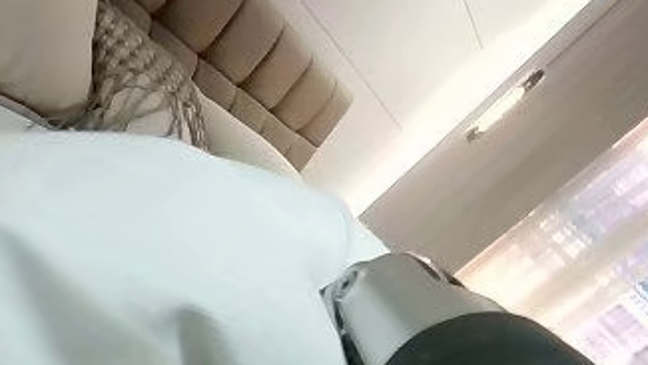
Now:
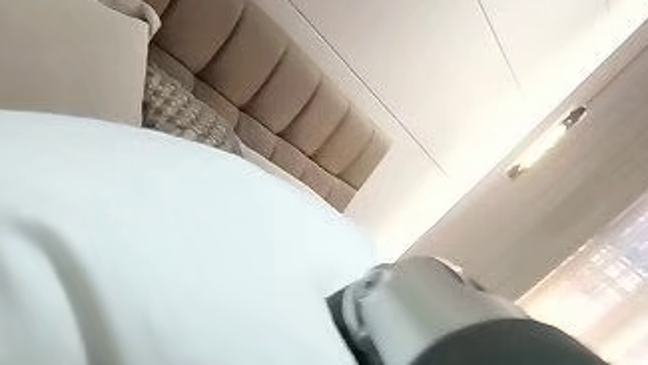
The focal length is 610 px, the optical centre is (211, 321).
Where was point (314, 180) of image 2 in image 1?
[273, 134]
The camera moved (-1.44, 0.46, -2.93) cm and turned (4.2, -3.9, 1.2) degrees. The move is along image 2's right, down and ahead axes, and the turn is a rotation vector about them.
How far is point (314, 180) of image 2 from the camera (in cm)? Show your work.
Match in image 1: (273, 134)
Lens distortion: small
Corrected for the turn = (273, 134) rotated by (-4.2, 3.9, -1.2) degrees = (310, 179)
Shift in x = 310 - 314 = -4 px, too small to triangulate
Estimated depth: about 208.8 cm
